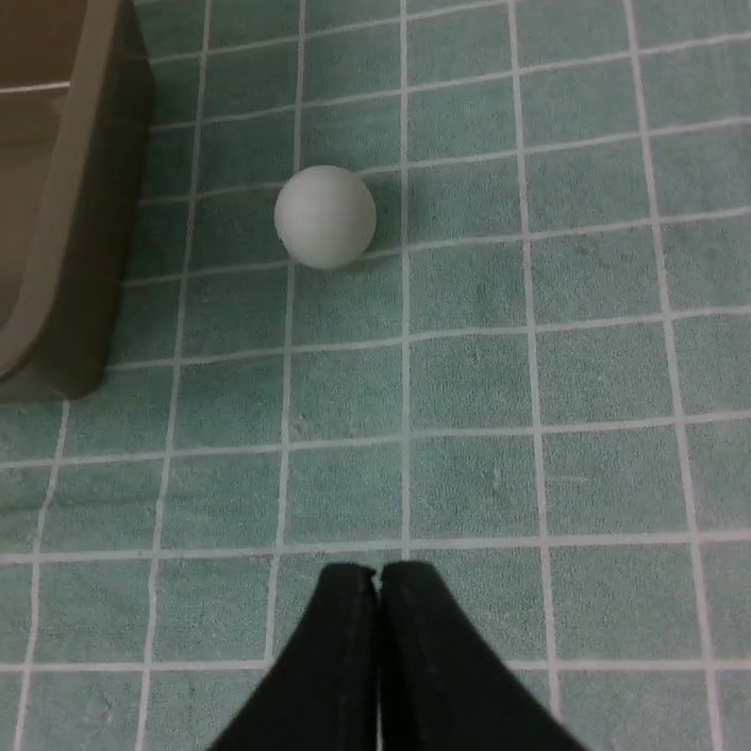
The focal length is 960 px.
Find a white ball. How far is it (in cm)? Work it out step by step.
Position in the image: (324, 204)
Edge pixels: (274, 217), (376, 217)
Span in pixels = 376 − 274 = 102 px
Physical span ≈ 4.0 cm
Depth = focal length × physical span ÷ span in pixels = 960 × 4.0 ÷ 102 = 37.6 cm
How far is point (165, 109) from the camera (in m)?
0.463
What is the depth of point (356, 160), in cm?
42.1
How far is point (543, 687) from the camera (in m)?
0.321
